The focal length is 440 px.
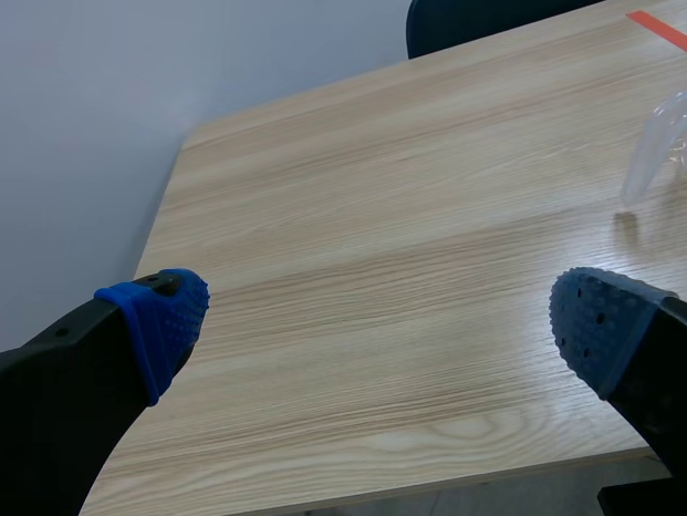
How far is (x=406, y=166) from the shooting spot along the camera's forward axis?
19.11 inches

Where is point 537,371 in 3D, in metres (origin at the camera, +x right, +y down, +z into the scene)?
(0.131, 0.077, 0.289)

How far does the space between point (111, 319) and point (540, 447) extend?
0.857 ft

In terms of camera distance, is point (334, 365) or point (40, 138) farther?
point (40, 138)

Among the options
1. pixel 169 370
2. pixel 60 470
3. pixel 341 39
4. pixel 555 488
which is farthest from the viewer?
pixel 555 488

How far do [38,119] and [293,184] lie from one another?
1.049 ft

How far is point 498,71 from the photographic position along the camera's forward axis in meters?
0.57

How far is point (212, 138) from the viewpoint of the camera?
0.66 m

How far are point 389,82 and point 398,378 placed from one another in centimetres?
47.0

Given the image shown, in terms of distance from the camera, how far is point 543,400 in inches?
10.82

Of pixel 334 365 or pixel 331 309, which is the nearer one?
pixel 334 365

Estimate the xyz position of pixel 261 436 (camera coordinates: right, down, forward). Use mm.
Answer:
(-59, 130, 311)

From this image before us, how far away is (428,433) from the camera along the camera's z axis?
0.28 metres

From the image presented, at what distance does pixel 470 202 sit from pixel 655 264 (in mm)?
159

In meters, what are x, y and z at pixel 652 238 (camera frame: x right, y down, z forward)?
(0.241, -0.015, 0.335)

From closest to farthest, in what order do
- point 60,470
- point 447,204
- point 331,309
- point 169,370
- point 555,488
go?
point 60,470
point 169,370
point 331,309
point 447,204
point 555,488

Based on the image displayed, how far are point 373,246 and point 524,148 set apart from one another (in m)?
0.19

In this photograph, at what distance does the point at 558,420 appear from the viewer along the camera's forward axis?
0.27m

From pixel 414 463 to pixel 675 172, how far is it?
0.33 m

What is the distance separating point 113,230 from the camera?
62.3 centimetres

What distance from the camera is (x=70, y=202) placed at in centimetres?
56.9

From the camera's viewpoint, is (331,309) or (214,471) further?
(331,309)

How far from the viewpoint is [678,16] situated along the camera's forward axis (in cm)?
54.1
